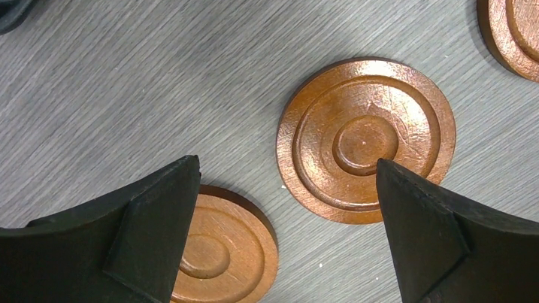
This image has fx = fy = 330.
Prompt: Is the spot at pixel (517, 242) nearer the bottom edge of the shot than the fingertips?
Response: Yes

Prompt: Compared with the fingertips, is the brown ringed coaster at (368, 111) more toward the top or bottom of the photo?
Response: Top

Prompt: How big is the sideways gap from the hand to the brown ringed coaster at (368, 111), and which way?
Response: 1.9 inches right

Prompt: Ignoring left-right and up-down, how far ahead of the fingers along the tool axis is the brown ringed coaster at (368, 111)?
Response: Approx. 1.8 inches

